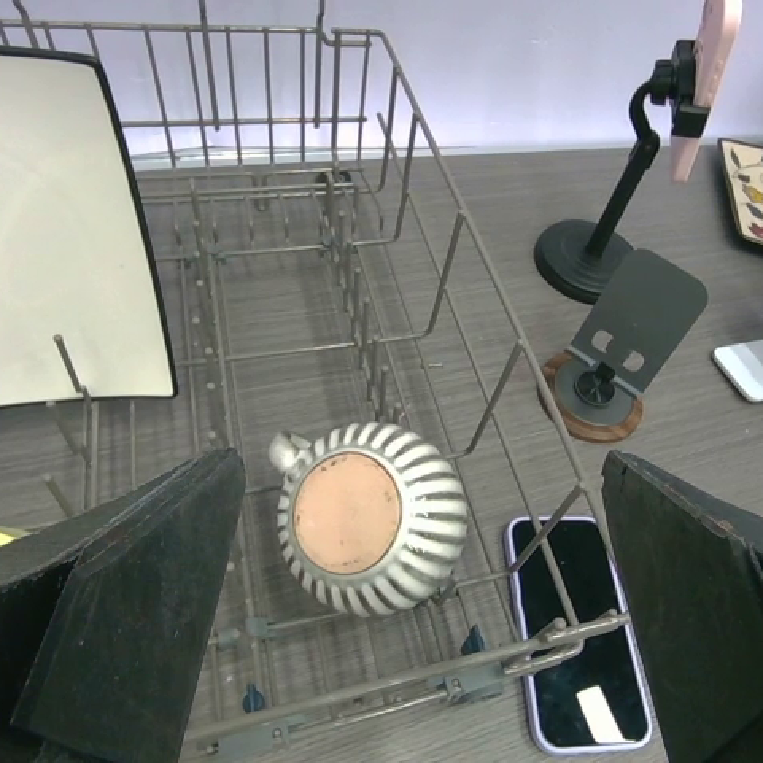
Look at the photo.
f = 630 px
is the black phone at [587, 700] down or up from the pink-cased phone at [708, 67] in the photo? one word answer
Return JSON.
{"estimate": "down"}
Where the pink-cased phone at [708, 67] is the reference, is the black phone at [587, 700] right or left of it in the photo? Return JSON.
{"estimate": "left"}
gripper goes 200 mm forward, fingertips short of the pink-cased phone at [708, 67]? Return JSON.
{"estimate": true}
